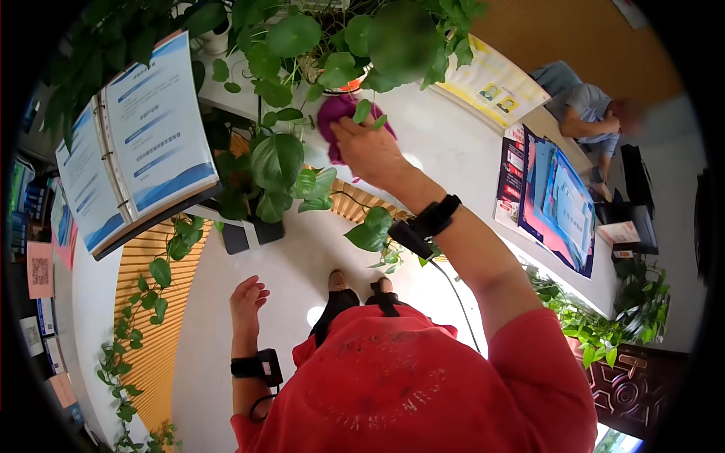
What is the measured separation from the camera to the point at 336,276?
1.166m

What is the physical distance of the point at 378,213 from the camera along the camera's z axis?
631 millimetres

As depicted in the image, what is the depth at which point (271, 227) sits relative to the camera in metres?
1.148

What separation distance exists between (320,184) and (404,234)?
228 millimetres

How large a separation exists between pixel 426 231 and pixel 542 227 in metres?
0.321

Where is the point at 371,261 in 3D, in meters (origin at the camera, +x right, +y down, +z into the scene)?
(0.050, 0.192, 1.216)

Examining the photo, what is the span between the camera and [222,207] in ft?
2.510

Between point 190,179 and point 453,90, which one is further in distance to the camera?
point 453,90

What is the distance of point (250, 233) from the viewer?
3.686 ft

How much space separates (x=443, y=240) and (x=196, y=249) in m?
1.336

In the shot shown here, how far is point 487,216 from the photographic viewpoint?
37.7 centimetres

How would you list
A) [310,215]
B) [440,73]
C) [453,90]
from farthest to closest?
[310,215] → [453,90] → [440,73]

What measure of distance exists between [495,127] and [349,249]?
941 mm

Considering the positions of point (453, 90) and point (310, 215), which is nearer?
point (453, 90)

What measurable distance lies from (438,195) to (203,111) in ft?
1.545

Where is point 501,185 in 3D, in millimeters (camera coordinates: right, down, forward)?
(271, -76, 391)

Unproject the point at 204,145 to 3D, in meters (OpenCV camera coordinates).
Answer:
(-0.257, -0.128, 0.299)

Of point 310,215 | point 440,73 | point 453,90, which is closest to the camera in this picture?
point 440,73

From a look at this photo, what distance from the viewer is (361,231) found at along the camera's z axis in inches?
25.59

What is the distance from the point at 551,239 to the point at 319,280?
43.31 inches

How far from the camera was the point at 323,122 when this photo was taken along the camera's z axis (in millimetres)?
339

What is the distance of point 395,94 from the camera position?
39.3cm
